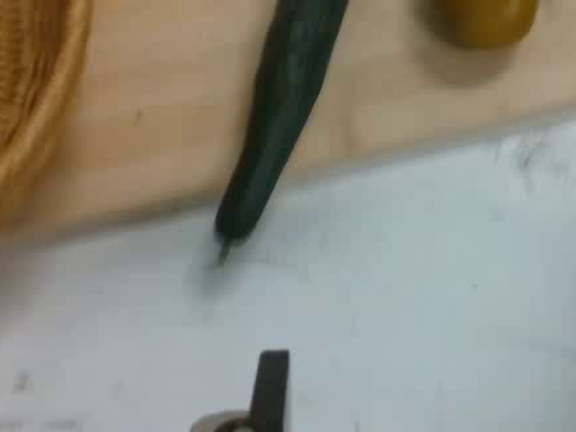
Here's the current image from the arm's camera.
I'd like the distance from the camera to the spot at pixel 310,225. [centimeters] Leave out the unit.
40.4

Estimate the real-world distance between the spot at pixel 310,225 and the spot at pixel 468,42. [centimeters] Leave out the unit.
12.0

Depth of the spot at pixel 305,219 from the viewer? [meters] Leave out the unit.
0.405

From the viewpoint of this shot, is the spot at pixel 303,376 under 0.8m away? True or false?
True.

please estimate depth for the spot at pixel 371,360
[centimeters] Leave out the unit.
38.8

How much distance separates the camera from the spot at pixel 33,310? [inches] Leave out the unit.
15.7

